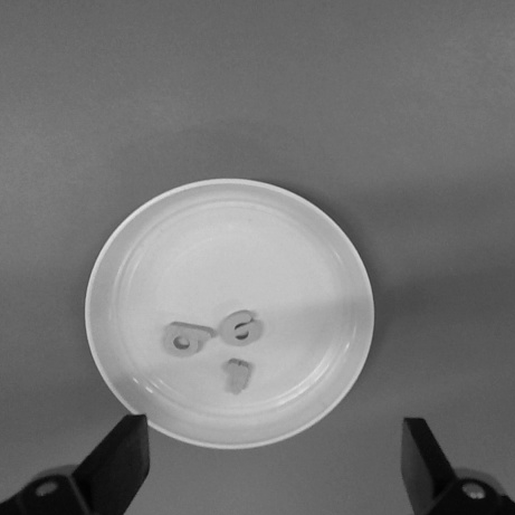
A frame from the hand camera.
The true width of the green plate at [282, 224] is twenty centimetres.
